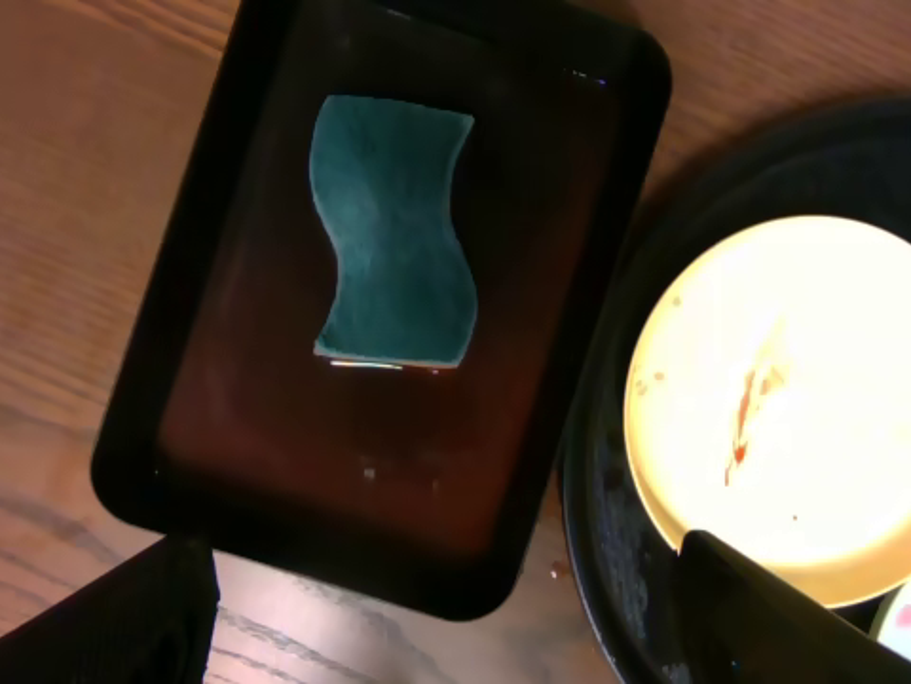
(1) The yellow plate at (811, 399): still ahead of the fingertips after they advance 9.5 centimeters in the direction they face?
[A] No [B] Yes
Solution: B
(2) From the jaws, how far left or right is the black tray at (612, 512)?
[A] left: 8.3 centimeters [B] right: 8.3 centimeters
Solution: B
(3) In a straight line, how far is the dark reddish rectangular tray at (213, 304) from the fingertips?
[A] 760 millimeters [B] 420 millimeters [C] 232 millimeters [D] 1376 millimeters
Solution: C
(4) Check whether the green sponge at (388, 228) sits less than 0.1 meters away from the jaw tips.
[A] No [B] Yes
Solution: A
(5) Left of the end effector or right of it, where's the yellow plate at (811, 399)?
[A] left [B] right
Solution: B
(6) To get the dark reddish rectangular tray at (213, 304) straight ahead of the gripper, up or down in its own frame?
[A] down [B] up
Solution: A
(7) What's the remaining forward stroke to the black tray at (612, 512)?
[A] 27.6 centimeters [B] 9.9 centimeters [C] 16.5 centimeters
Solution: C
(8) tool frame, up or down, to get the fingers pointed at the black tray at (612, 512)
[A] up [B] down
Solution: B
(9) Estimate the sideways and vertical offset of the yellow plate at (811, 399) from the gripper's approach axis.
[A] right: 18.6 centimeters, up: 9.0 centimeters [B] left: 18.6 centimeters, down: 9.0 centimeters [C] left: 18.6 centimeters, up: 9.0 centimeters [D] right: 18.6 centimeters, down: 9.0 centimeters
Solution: D
